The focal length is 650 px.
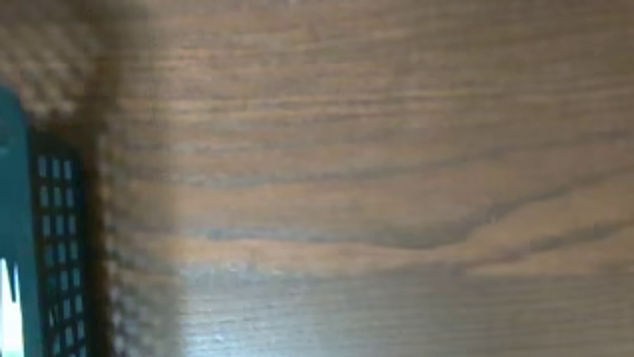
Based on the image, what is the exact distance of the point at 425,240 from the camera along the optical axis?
31.0 centimetres

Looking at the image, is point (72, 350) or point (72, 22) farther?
point (72, 22)

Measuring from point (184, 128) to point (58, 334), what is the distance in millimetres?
111

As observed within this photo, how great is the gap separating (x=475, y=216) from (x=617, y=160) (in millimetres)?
72

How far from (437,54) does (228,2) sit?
104 millimetres

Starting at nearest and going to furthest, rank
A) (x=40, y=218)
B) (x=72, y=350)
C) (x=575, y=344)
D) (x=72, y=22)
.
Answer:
1. (x=40, y=218)
2. (x=72, y=350)
3. (x=575, y=344)
4. (x=72, y=22)

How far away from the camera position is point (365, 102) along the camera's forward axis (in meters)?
0.314

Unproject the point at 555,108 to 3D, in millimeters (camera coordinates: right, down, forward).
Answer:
(114, -33, 309)

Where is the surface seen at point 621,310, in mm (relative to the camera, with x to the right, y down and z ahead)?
(146, 63, 303)

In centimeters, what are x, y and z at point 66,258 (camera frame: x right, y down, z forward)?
(-10.9, 3.5, 28.3)

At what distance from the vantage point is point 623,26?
0.308 metres

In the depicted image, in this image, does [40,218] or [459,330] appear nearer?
[40,218]

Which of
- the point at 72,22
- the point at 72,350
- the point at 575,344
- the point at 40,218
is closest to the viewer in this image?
the point at 40,218

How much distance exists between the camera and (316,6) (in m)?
0.317

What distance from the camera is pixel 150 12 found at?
322 mm

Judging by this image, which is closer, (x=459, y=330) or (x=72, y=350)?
(x=72, y=350)

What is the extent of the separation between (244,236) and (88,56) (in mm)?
116

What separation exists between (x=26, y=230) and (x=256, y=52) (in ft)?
0.450

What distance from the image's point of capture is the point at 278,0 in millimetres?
318

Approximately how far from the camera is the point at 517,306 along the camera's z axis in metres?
0.306

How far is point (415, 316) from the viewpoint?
30.9 centimetres

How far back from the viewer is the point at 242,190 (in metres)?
0.316

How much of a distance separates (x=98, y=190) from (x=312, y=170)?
105mm
